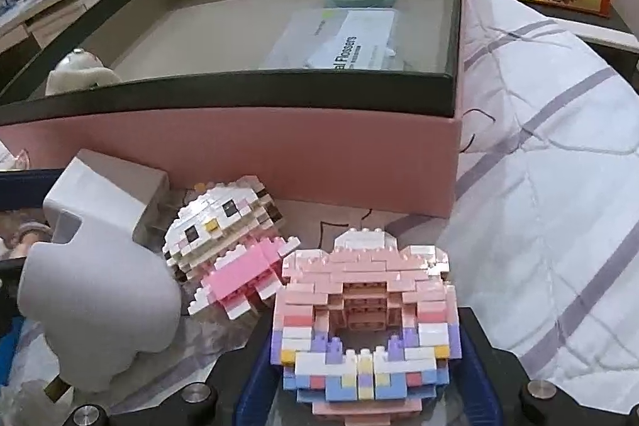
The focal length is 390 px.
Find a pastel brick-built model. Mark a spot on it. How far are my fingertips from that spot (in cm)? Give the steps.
Where the fingertips would meet: at (367, 328), depth ≈ 12.9 cm
Pastel brick-built model: at (366, 285), depth ≈ 10.4 cm
Forward = object depth − fingertip depth = 10.4 − 12.9 = -2.5 cm
Right of the fingertips ≈ 0.0 cm
Down from the fingertips ≈ -1.9 cm
Total distance = √(forward² + right² + down²) = √((-2.5)² + 0.0² + (-1.9)²) = 3.1 cm
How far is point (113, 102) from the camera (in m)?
0.126
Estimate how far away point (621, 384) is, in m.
0.094
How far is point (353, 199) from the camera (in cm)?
14.1
